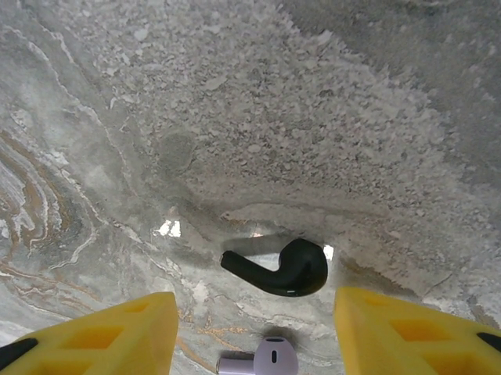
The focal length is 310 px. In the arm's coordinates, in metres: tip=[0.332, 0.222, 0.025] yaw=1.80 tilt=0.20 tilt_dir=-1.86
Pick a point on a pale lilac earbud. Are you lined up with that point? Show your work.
Pale lilac earbud: at (262, 362)
Where the gripper would land: (257, 291)
Offset right in the picture ~ 0.001 m
Offset up in the picture ~ -0.032 m
Picture right, in the arm's axes = (cos(yaw), sin(yaw)) = (cos(1.80), sin(1.80)) = (-0.227, 0.974)
Picture up, in the arm's axes = (-sin(yaw), cos(yaw)) = (-0.974, -0.227)
Move = offset right * picture right + offset up * picture up = 0.001 * (-0.227, 0.974) + (-0.032) * (-0.974, -0.227) = (0.031, 0.008) m
Target = tip + move = (0.332, 0.222) + (0.031, 0.008) = (0.363, 0.230) m
Distance to move = sqrt(0.031**2 + 0.008**2) = 0.032 m
Lined up (within 0.02 m)? 0.032 >= 0.02, so no
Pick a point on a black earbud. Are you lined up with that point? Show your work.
Black earbud: at (283, 268)
Where the gripper would land: (257, 291)
Offset right in the picture ~ 0.008 m
Offset up in the picture ~ 0.008 m
Picture right, in the arm's axes = (cos(yaw), sin(yaw)) = (cos(1.80), sin(1.80)) = (-0.227, 0.974)
Picture up, in the arm's axes = (-sin(yaw), cos(yaw)) = (-0.974, -0.227)
Move = offset right * picture right + offset up * picture up = 0.008 * (-0.227, 0.974) + 0.008 * (-0.974, -0.227) = (-0.010, 0.006) m
Target = tip + move = (0.332, 0.222) + (-0.010, 0.006) = (0.322, 0.228) m
Distance to move = sqrt((-0.010)**2 + 0.006**2) = 0.012 m
Lined up (within 0.02 m)? 0.012 < 0.02, so yes
